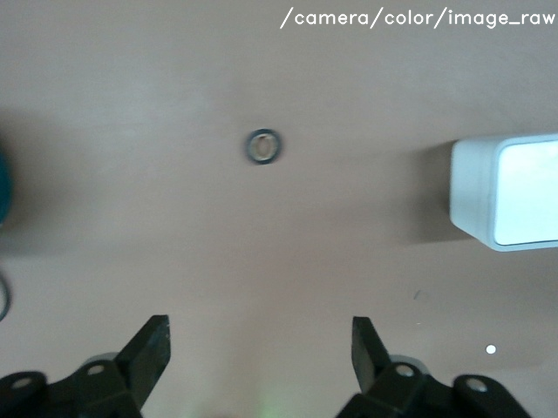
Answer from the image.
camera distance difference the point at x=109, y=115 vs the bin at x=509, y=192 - 90 mm
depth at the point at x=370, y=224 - 559 mm
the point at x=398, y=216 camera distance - 556 mm
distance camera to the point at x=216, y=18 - 480 mm
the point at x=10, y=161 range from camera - 528 mm
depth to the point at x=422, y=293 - 592 mm
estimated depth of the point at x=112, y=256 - 570 mm
